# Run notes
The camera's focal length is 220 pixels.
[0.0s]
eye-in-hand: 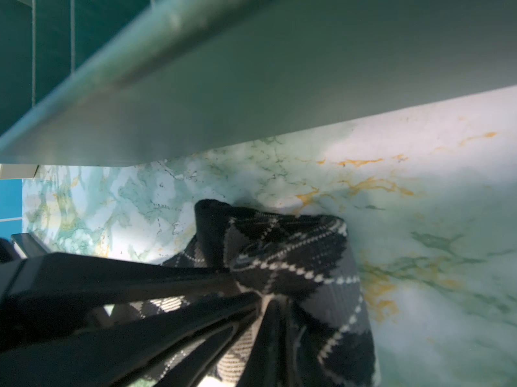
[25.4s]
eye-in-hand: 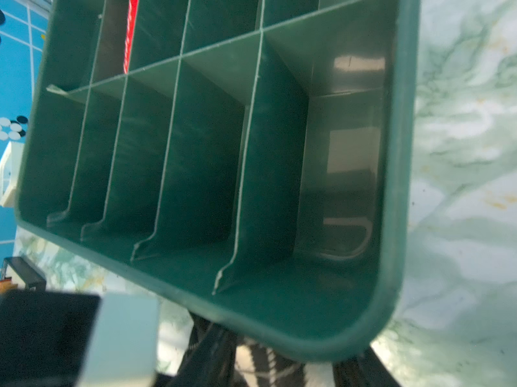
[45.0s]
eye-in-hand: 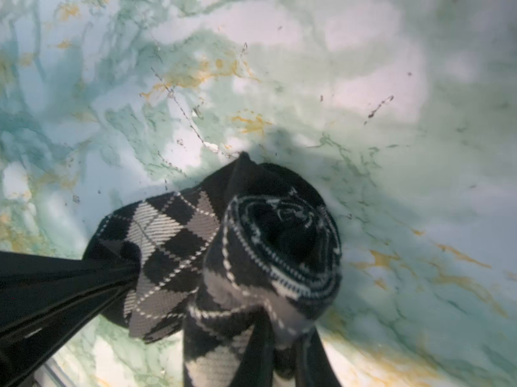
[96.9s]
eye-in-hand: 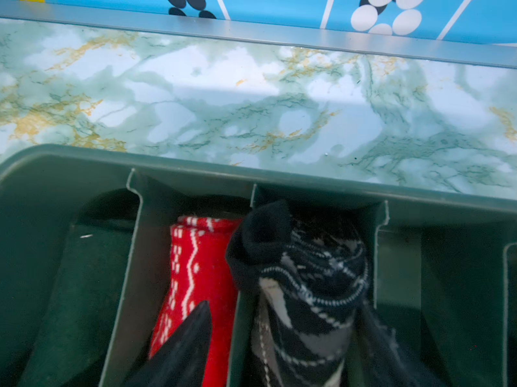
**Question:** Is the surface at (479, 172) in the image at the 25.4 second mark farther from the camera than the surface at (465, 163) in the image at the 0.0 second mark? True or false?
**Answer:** True.

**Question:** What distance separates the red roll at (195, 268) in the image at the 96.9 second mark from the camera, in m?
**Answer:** 0.115

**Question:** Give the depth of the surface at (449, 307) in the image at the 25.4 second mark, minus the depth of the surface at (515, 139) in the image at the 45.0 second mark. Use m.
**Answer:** 0.036

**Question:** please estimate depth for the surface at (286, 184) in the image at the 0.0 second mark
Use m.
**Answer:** 0.114

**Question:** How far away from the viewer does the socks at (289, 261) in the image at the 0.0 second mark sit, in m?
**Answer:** 0.082

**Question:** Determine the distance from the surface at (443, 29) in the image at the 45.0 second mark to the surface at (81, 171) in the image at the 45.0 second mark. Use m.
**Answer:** 0.242

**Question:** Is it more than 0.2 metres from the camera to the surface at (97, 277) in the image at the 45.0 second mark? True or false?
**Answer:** False.

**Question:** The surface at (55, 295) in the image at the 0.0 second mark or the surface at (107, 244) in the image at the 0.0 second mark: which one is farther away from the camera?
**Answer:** surface at (107, 244) in the image at the 0.0 second mark

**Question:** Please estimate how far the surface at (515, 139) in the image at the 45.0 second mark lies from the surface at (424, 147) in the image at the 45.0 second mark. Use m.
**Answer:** 0.028

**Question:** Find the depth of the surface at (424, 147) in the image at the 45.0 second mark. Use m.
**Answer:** 0.081

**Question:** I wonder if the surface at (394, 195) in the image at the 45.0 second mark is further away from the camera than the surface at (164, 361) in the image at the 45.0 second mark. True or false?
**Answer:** False.

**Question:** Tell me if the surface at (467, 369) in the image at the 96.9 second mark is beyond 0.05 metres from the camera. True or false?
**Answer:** True.

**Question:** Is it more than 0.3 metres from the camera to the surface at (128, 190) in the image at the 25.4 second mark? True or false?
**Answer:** False.

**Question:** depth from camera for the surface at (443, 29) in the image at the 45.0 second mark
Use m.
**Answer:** 0.075

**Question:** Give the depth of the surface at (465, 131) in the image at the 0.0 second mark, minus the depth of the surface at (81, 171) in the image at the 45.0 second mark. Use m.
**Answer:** -0.118

